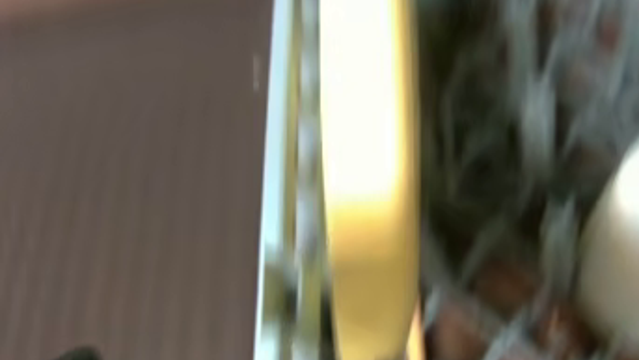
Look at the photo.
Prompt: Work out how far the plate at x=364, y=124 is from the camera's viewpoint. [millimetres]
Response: 140 millimetres

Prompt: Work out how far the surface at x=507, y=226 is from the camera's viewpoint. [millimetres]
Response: 300 millimetres

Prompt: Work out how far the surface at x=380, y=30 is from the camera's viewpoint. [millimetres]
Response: 144 millimetres

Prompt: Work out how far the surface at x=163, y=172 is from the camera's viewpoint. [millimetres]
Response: 396 millimetres

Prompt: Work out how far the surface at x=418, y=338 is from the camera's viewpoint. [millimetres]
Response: 286 millimetres

